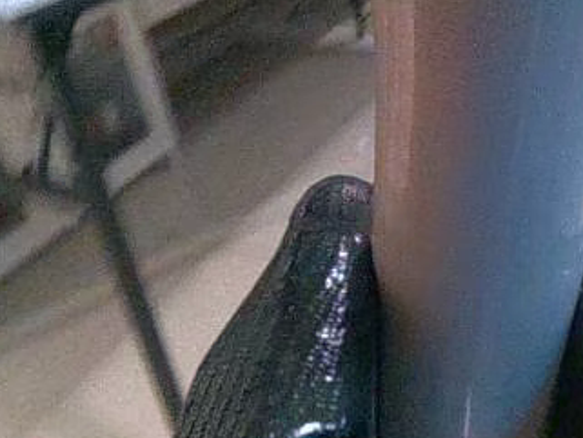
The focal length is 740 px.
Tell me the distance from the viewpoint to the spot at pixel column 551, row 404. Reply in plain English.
Looks like 0.073 meters.
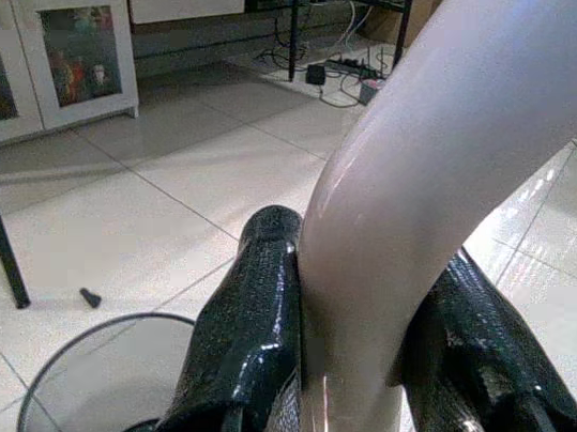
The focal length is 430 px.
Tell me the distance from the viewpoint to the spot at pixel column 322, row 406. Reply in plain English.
Looks like 0.079 meters.
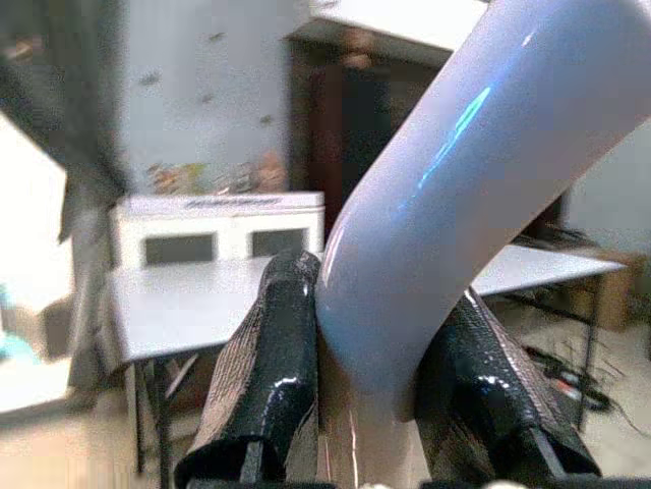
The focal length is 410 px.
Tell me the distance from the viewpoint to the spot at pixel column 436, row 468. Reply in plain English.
Looks like 0.064 meters.
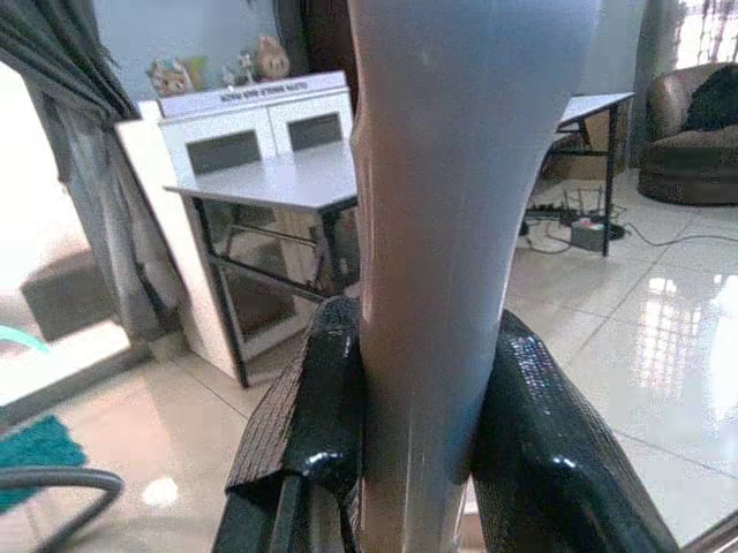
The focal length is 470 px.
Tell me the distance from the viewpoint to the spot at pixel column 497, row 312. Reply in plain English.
Looks like 0.063 meters.
